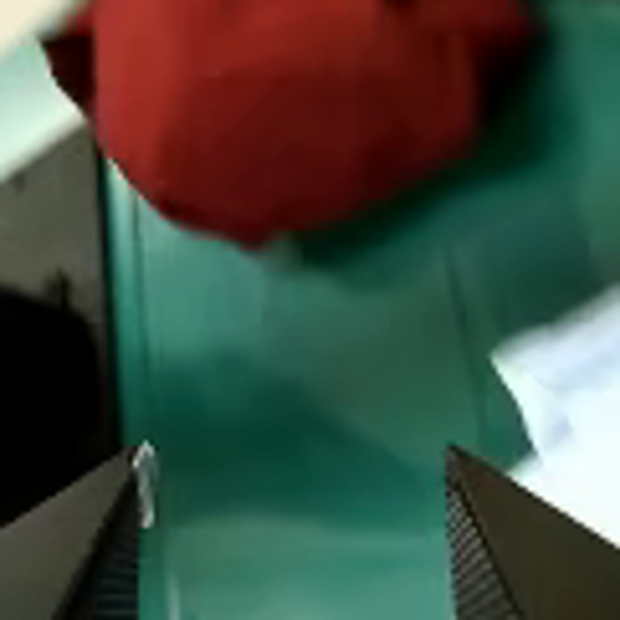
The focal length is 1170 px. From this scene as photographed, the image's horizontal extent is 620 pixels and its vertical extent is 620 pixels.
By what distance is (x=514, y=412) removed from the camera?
356mm

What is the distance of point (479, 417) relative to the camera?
0.364 meters

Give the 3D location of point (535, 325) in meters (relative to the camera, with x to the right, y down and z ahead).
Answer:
(0.067, 0.005, 0.358)

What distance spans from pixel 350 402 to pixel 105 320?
0.142 metres

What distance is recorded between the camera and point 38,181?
1.823ft

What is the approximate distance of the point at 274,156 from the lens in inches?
14.98

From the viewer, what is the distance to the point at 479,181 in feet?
1.264

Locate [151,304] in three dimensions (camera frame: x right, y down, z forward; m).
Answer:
(-0.066, -0.002, 0.484)

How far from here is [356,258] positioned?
16.28 inches

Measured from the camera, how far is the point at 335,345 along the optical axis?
41.1 cm

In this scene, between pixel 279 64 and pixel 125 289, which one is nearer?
pixel 279 64

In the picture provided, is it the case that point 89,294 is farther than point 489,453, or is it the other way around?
point 89,294

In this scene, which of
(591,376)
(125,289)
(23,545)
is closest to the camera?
(23,545)

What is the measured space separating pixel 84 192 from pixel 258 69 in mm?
187

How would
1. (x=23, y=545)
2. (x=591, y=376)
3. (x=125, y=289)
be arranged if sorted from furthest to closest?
(x=125, y=289)
(x=591, y=376)
(x=23, y=545)

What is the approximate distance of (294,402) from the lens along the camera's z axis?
417 millimetres

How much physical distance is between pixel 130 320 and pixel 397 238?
14.0 cm

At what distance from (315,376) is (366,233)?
0.175ft

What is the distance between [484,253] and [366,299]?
0.048m

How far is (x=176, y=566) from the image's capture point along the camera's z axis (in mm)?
439

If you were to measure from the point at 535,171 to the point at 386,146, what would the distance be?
0.047 meters

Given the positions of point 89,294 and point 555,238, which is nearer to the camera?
point 555,238

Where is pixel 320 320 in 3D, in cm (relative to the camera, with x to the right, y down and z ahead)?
(0.4, 0.4, 41.8)
